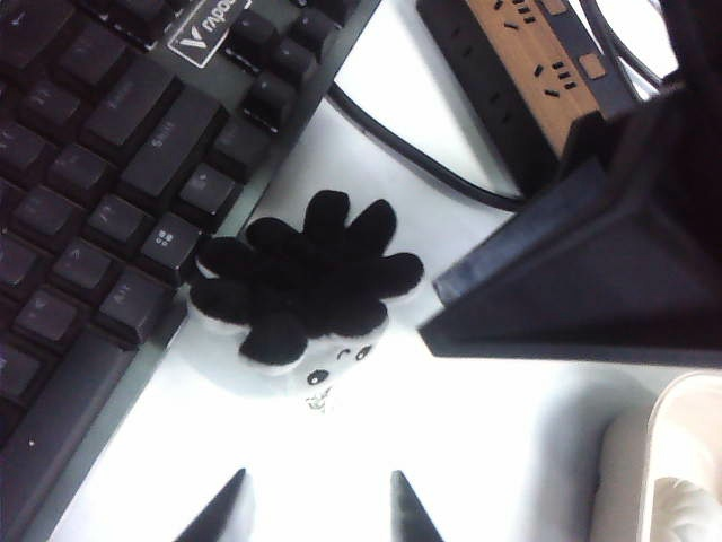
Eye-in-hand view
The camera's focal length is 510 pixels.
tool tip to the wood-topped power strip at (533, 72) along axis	21.6 cm
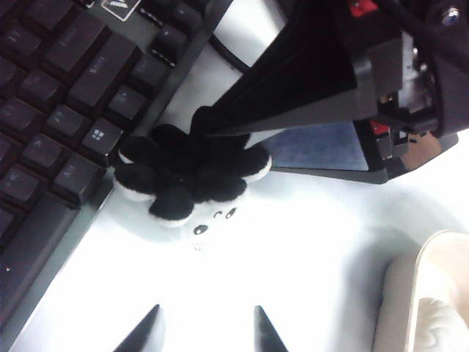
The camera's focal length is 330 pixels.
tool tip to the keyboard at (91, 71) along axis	11.5 cm
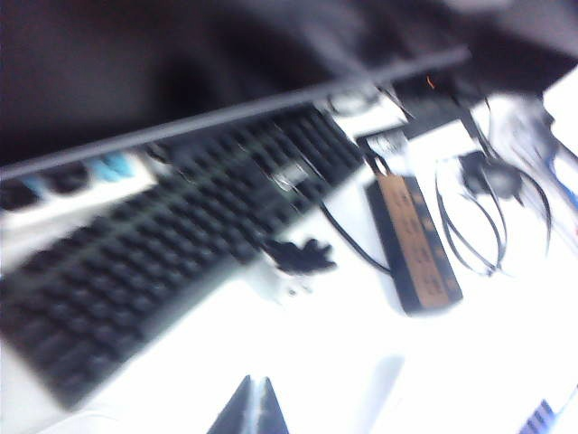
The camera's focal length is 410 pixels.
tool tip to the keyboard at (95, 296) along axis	21.5 cm
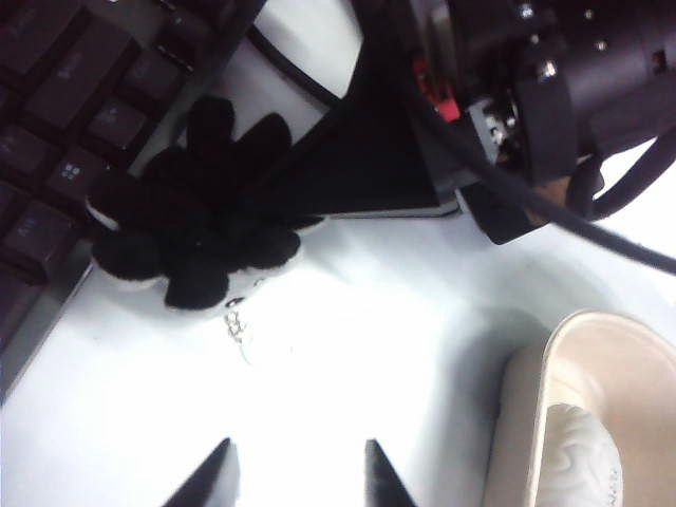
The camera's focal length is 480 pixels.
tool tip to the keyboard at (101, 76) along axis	11.5 cm
